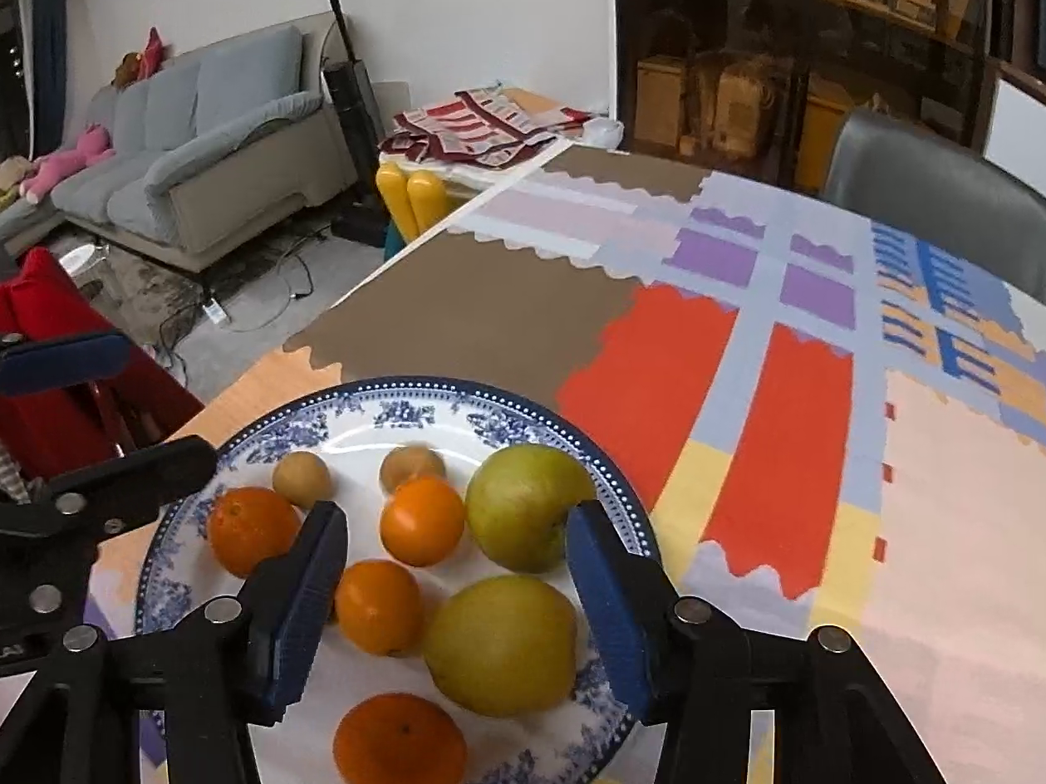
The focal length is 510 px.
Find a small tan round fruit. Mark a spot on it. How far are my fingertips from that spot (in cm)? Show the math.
Where the fingertips would meet: at (461, 516), depth: about 12.9 cm
Small tan round fruit: at (414, 460), depth: about 21.0 cm
Forward = object depth - fingertip depth = 21.0 - 12.9 = 8.1 cm
Right of the fingertips: about -1.9 cm
Down from the fingertips: about -0.1 cm
Total distance = sqrt(forward^2 + right^2 + down^2) = sqrt(8.1^2 + (-1.9)^2 + (-0.1)^2) = 8.3 cm
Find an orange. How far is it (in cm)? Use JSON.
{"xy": [400, 752], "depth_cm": 11.8}
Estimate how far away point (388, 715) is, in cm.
12.9
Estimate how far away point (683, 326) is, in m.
0.291
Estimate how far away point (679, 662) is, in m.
0.065
